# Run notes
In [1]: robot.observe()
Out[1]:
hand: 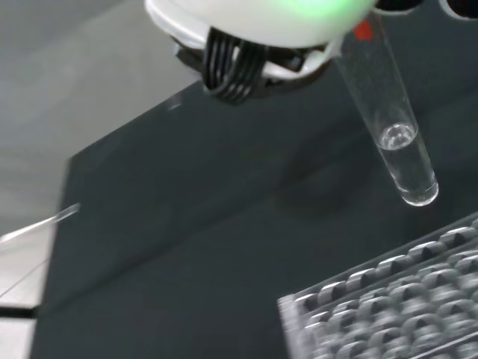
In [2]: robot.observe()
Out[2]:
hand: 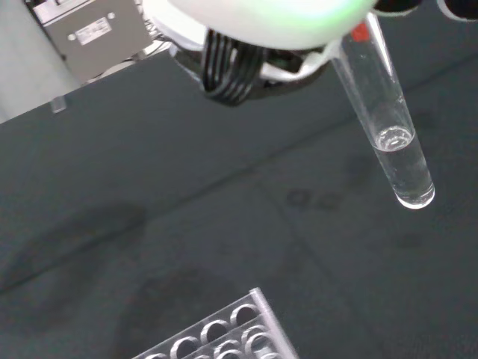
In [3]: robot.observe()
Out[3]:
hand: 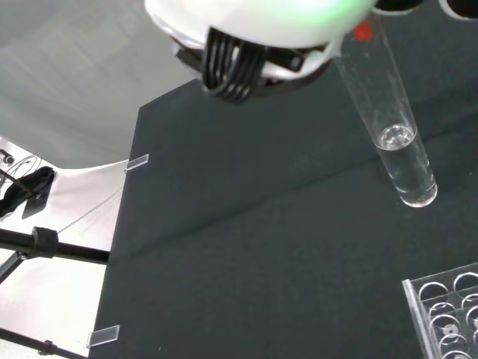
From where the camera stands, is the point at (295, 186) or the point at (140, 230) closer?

The point at (295, 186)

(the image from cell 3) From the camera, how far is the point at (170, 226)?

24.1 in

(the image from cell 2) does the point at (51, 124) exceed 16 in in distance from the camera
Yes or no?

Yes

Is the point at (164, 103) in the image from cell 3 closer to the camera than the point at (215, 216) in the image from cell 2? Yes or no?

No

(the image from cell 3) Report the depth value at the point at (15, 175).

103.2 in

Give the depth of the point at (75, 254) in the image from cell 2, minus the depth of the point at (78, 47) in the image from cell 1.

-23.4 in

